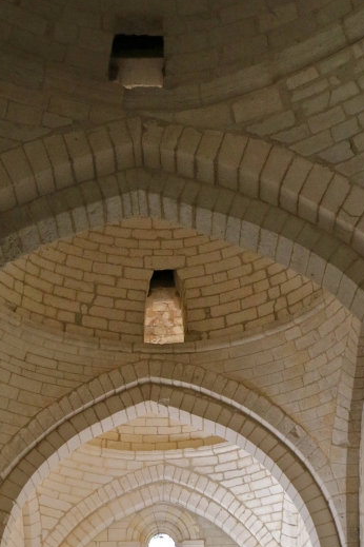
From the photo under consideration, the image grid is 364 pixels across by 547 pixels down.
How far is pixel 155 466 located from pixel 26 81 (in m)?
9.74

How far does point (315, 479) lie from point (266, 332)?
1870mm

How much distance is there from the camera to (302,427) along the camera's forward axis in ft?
43.5

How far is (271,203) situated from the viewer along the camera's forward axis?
30.2ft

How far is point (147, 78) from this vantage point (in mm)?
9555

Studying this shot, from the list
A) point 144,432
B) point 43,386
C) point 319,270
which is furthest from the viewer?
point 144,432

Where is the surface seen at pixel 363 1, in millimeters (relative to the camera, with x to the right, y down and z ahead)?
(1460, -2184, 8995)

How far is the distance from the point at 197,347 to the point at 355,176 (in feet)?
17.9

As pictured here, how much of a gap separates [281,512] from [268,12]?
10.3m

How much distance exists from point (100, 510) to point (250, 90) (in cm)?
1081

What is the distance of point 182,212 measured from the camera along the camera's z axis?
31.1 ft

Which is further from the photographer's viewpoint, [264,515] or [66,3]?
[264,515]

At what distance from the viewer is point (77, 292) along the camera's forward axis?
46.0ft

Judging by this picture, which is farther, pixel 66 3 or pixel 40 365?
pixel 40 365

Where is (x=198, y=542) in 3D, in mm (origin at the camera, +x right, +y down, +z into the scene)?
(282, 4642, 18949)

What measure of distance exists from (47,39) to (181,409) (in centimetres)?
584

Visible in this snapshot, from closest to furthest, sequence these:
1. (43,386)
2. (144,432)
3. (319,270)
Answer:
(319,270) → (43,386) → (144,432)

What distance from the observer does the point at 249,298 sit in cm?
1397

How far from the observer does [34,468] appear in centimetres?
1324

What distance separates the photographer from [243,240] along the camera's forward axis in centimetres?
948

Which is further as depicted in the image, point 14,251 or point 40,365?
point 40,365

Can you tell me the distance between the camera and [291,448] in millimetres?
13433

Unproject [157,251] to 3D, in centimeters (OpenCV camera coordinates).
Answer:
(-32, -29, 1440)
